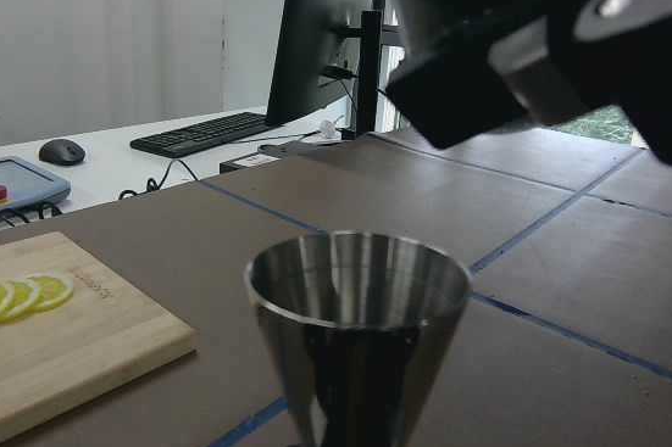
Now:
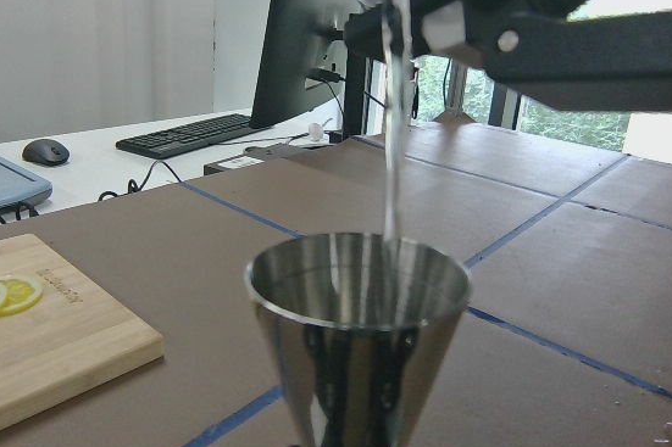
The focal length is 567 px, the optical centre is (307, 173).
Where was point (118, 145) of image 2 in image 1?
[132, 144]
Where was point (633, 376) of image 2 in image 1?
[660, 367]
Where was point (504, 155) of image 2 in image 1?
[518, 150]
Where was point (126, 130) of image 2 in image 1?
[138, 130]
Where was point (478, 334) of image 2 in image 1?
[505, 326]
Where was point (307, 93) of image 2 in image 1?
[321, 90]
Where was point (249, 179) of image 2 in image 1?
[266, 177]
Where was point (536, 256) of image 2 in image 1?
[556, 249]
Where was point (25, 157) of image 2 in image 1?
[41, 157]
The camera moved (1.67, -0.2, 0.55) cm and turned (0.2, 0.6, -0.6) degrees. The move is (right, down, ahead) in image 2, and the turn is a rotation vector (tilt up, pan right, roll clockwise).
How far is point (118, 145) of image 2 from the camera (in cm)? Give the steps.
In image 1: (132, 144)
Lens distortion: small
Without the rotation = (132, 144) rotated by (-0.2, -0.6, 0.6) degrees = (126, 144)
Parallax in x = 126 − 118 = 8 px, too small to triangulate
Estimated depth ≈ 129.3 cm
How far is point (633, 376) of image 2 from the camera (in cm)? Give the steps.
In image 1: (660, 367)
Lens distortion: small
Without the rotation = (660, 367) rotated by (-0.2, -0.6, 0.6) degrees = (650, 372)
Parallax in x = 650 − 633 = 17 px
Pixels from centre = 650 − 307 = 343 px
Depth = (focal length × move right − pixels from centre × move ahead) / parallax = (567 × 1.67 − 343 × 0.55) / 17 = (946.89 − 188.65) / 17 = 758.24 / 17 = 44.6 cm
